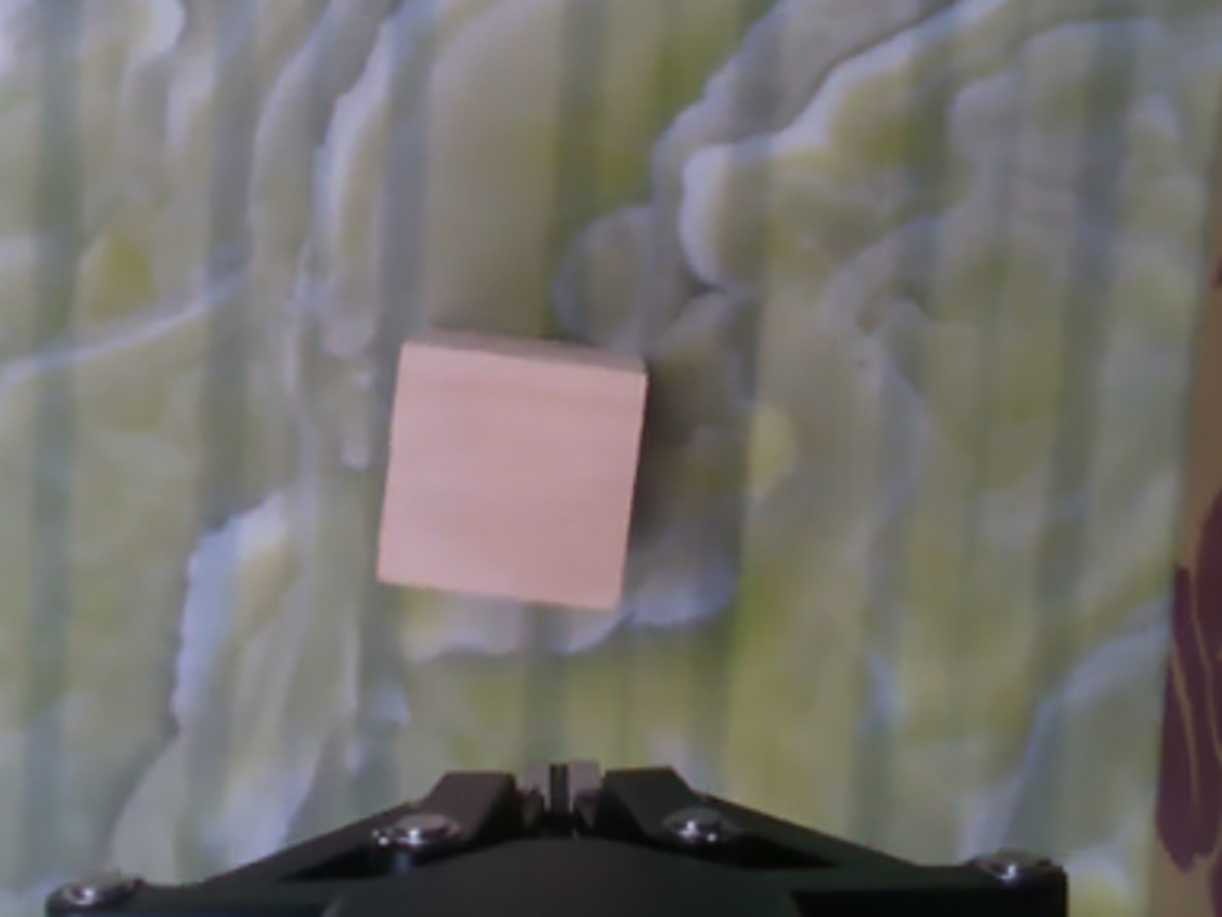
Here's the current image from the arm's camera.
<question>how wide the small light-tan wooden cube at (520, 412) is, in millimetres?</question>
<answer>49</answer>
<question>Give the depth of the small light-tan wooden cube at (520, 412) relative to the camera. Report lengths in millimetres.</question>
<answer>289</answer>
